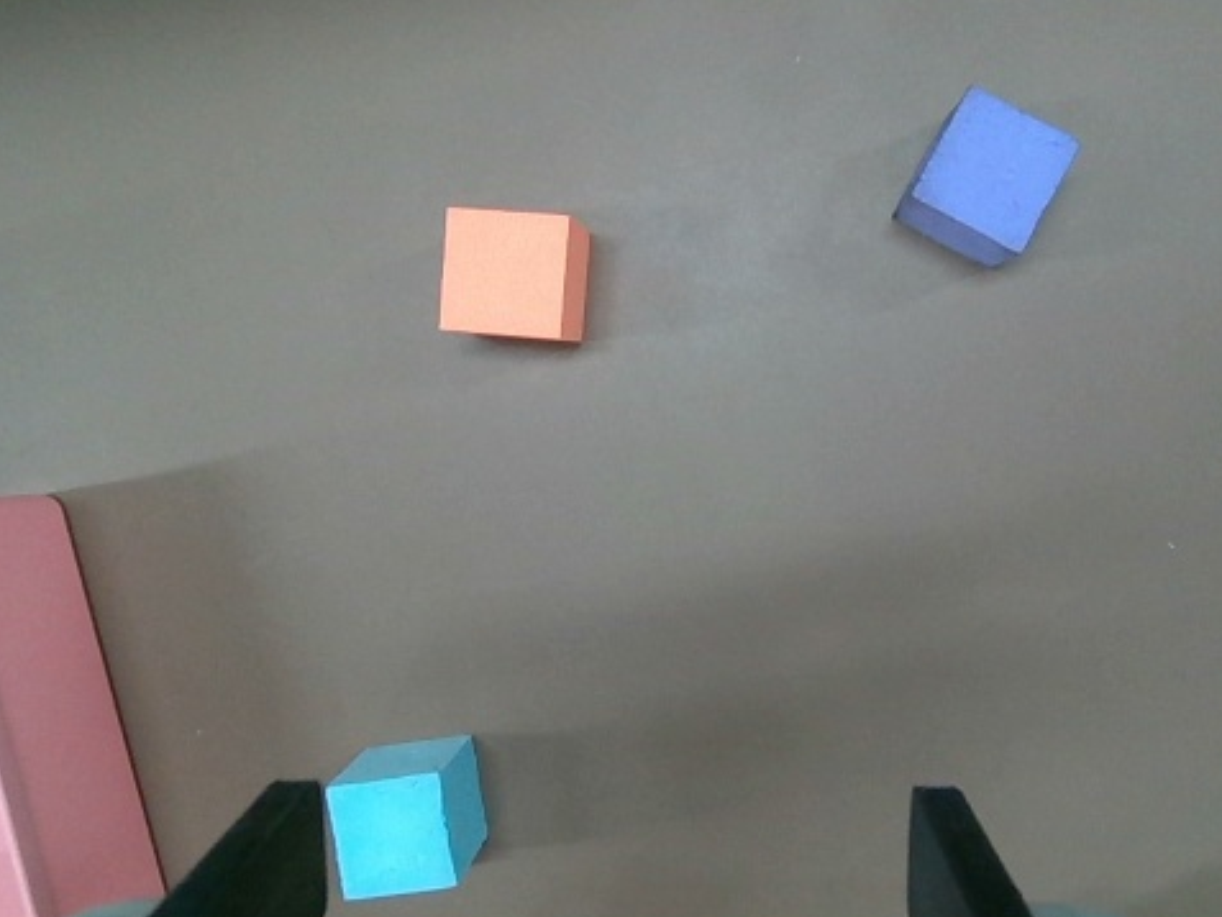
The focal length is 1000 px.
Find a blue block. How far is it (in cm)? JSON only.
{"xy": [992, 172], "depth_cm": 46.3}
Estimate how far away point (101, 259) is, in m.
0.56
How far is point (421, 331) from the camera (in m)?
0.55
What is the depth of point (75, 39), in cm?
54.9
